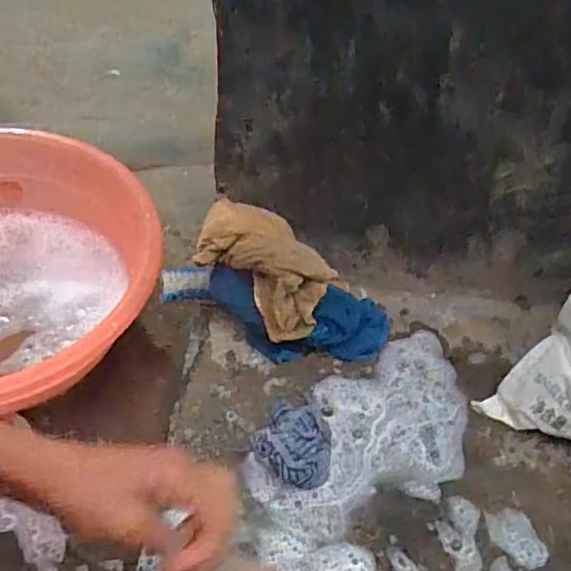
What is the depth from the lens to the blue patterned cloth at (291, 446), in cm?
56.5
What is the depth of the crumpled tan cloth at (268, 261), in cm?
63.1
